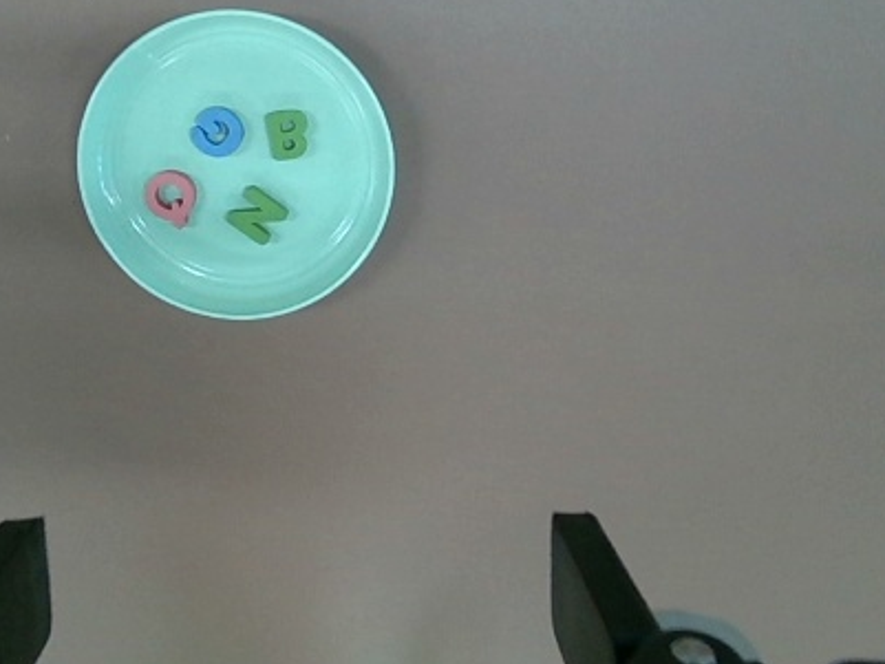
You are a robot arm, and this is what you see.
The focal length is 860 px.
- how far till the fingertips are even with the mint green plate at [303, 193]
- 40.0 cm
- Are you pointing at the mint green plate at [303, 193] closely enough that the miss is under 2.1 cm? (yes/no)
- No
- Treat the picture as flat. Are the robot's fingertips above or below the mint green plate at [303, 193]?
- Below
